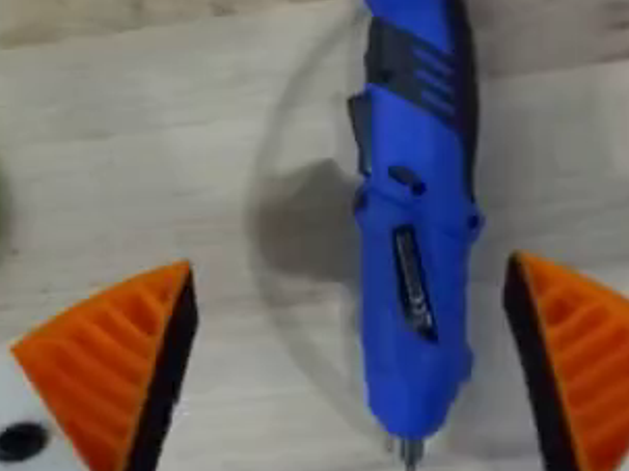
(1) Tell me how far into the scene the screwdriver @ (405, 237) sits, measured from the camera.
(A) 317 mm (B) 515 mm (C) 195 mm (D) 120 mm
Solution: A
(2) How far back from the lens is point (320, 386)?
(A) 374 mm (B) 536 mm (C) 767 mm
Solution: A
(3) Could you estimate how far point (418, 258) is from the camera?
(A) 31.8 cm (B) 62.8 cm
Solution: A
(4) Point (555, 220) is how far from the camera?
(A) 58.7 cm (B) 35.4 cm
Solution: B
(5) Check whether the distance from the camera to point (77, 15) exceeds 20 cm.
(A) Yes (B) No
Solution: A
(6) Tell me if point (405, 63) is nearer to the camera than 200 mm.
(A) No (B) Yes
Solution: A
